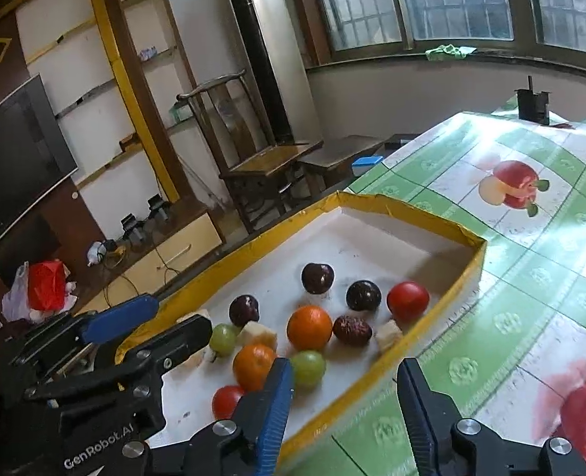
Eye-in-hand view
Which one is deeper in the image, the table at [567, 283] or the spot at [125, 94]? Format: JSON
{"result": "spot at [125, 94]"}
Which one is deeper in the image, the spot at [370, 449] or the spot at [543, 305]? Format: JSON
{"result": "spot at [543, 305]"}
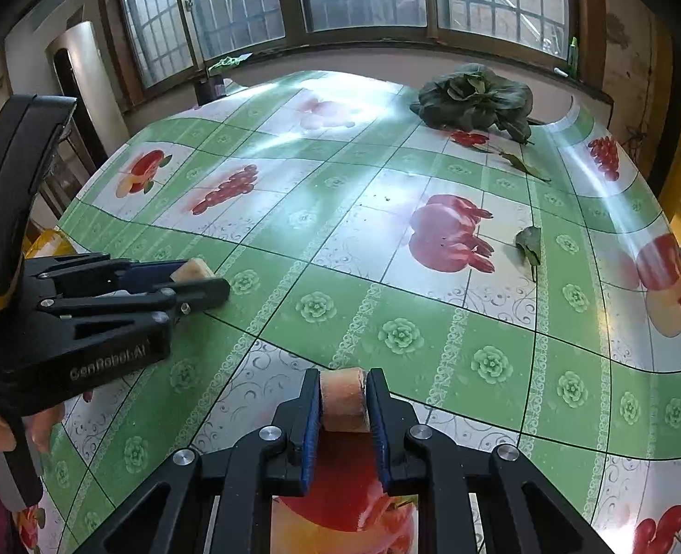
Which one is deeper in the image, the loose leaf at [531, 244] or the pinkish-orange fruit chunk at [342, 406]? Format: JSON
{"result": "loose leaf"}
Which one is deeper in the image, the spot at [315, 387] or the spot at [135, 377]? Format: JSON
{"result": "spot at [135, 377]"}
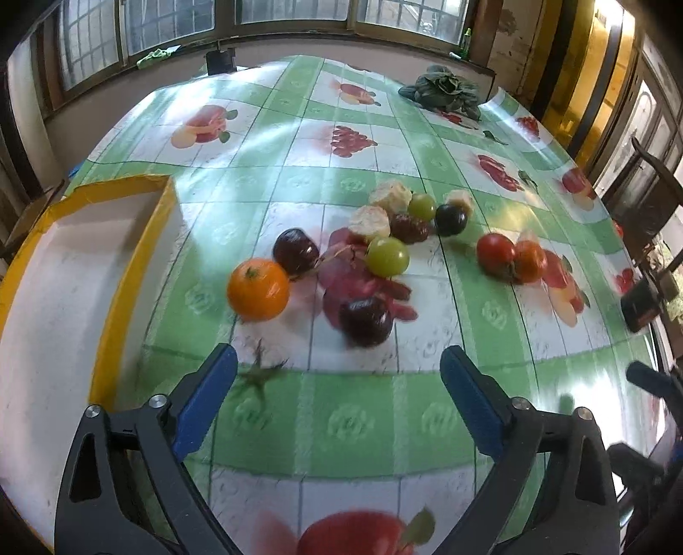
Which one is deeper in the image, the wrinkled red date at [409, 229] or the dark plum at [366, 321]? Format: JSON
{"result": "wrinkled red date"}
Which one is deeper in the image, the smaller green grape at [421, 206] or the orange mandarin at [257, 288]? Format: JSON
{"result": "smaller green grape"}
